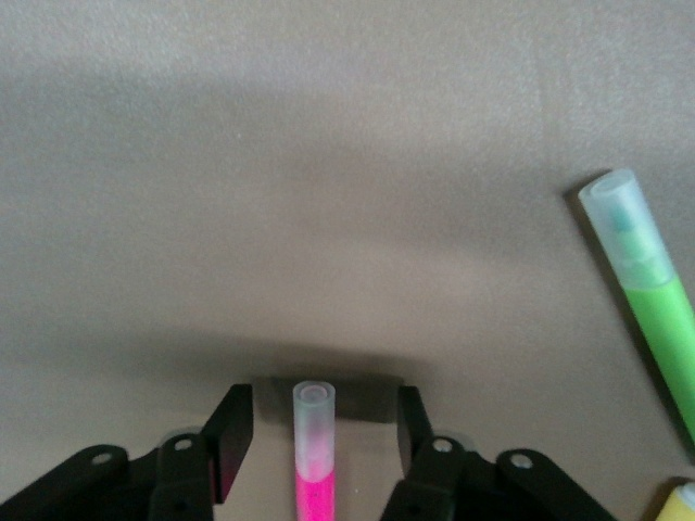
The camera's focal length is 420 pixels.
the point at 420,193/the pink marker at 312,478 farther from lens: the pink marker at 312,478
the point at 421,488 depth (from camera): 0.09 m
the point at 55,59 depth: 0.13 m
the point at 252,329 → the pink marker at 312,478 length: 0.06 m
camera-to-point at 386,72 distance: 0.12 m
